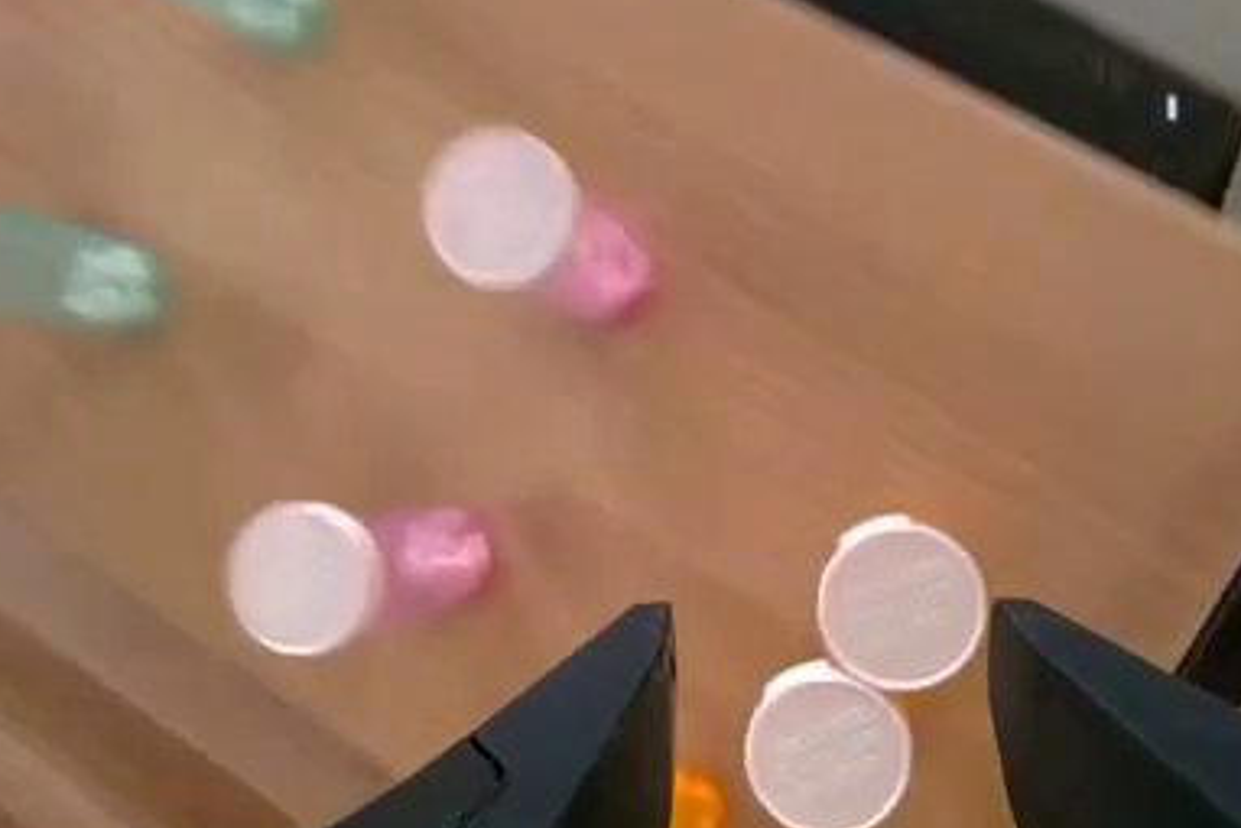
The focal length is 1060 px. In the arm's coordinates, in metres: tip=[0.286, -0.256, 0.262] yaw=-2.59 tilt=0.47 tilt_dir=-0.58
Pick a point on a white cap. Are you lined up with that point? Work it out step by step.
White cap: at (904, 592)
Spot straight below the gripper: (893, 604)
Offset right in the picture ≈ 0.002 m
Offset up in the picture ≈ 0.003 m
Picture right, in the arm's axes = (cos(yaw), sin(yaw)) = (cos(-2.59), sin(-2.59)) = (-0.852, -0.524)
Picture up, in the arm's axes = (-sin(yaw), cos(yaw)) = (0.524, -0.852)
Move = offset right · picture right + offset up · picture up = 0.002 · (-0.852, -0.524) + 0.003 · (0.524, -0.852) = (0.000, -0.004) m
Target = tip + move = (0.286, -0.256) + (0.000, -0.004) = (0.286, -0.260) m
Length of the move = √(0.000² + (-0.004)²) = 0.004 m
Lined up (within 0.02 m)? 0.004 < 0.02, so yes
